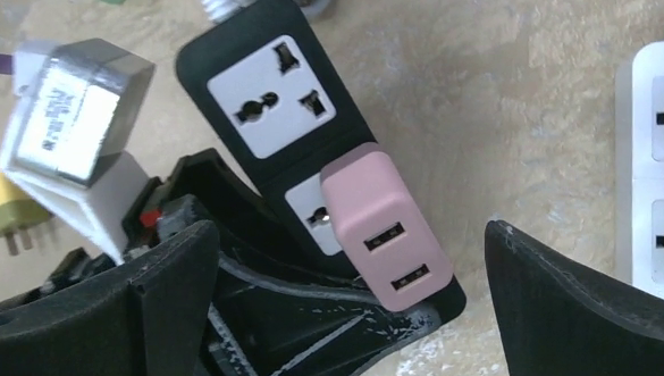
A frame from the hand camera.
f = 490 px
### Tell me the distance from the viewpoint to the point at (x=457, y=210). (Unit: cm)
24.6 cm

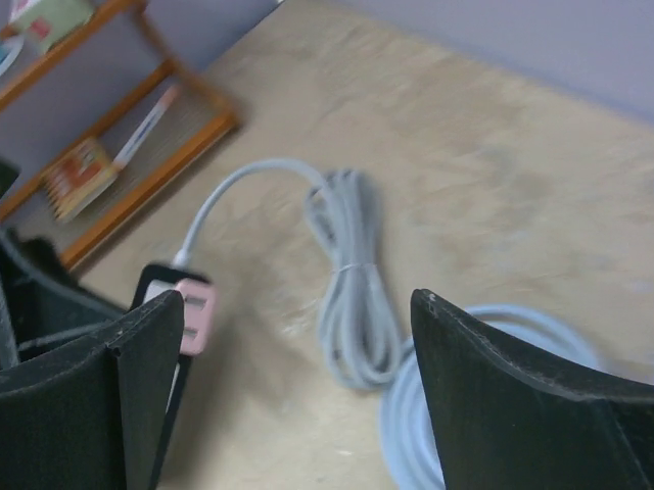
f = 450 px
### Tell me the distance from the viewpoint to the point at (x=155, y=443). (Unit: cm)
11.7 cm

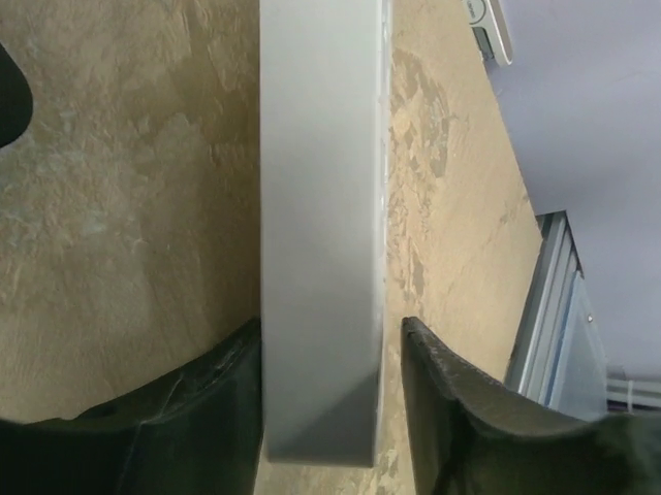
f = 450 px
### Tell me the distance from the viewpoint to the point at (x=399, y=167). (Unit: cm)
22.5 cm

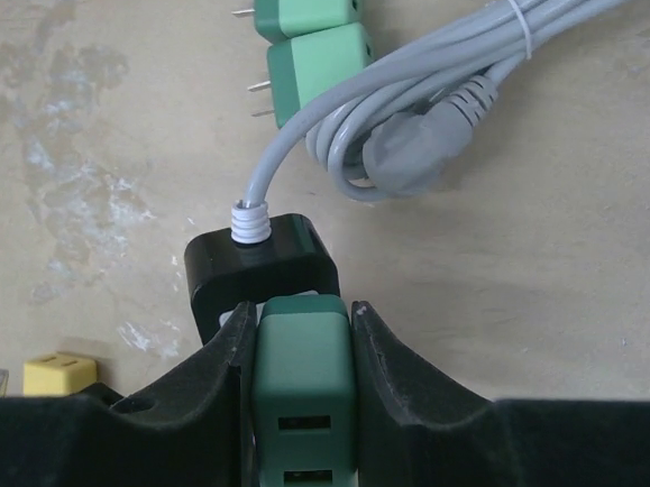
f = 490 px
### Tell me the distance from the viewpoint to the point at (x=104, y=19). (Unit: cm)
28.2 cm

